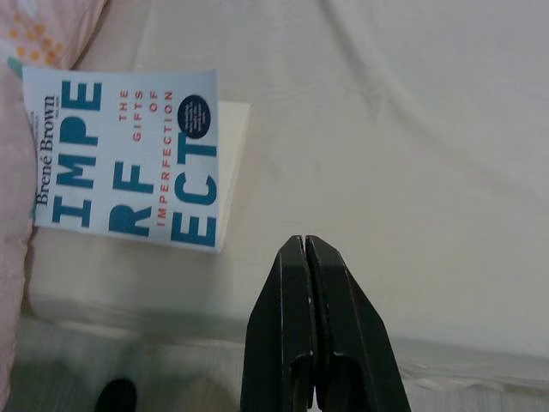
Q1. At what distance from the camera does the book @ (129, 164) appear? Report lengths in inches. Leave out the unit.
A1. 12.2

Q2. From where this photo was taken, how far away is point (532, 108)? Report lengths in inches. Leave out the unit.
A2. 13.7

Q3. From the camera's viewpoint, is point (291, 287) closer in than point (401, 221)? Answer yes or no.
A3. Yes

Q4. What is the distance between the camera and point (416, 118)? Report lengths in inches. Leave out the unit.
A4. 13.4

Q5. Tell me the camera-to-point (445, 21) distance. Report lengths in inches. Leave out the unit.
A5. 15.5

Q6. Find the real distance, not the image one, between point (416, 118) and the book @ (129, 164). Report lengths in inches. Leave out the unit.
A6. 10.9

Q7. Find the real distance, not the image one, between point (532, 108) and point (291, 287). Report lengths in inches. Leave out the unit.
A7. 15.5

